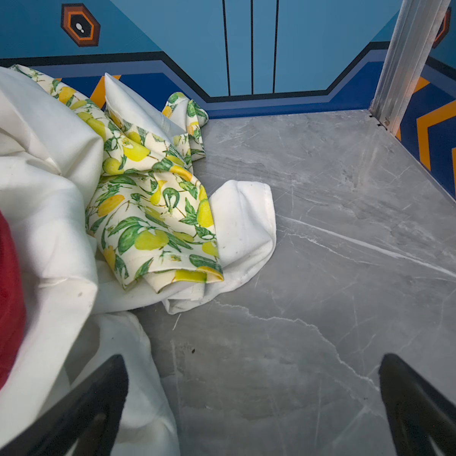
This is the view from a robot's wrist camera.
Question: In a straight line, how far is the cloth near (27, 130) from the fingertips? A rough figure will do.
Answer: The cloth near (27, 130) lies roughly 223 mm from the fingertips.

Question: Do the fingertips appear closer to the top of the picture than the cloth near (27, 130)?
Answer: No.

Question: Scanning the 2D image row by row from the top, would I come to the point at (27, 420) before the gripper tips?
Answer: No.

